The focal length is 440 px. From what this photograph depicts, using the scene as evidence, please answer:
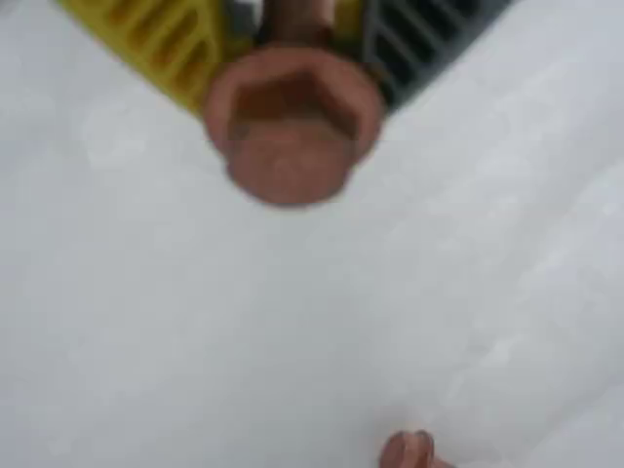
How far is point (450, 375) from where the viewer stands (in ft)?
0.865

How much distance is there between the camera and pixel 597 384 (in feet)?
0.811

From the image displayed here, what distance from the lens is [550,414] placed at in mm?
251

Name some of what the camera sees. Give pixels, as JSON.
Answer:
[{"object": "copper bolt", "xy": [293, 121]}]

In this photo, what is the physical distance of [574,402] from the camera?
0.249 m

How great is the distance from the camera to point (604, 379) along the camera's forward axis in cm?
24.7

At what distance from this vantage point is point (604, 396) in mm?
246

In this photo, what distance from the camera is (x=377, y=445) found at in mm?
270

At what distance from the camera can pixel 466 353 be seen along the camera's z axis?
10.34 inches
